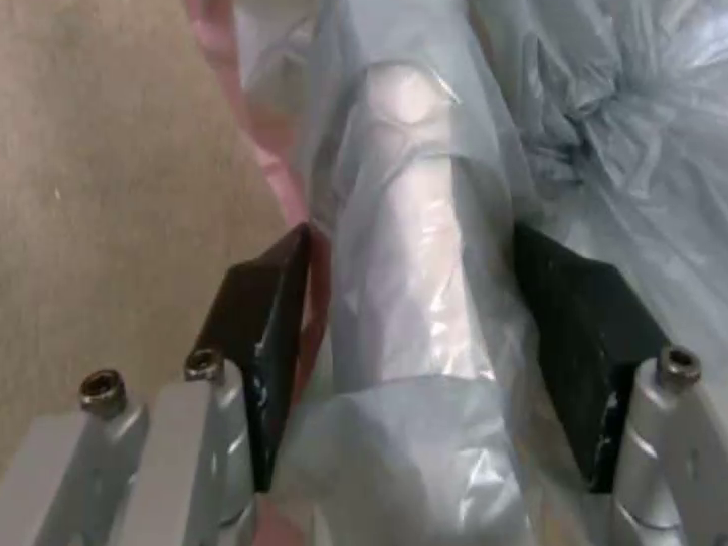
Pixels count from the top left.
The z-distance from the camera to point (52, 187) is 311 mm.
Measured from the camera, point (191, 223) is 328 mm away.
The actual distance between point (184, 303) and point (170, 62) is close to 133 mm.
The range from the camera to point (170, 62) is 347 mm.
The depth of point (126, 280) is 310 mm.
The distance of point (108, 76) from point (191, 223) is about 97 mm.
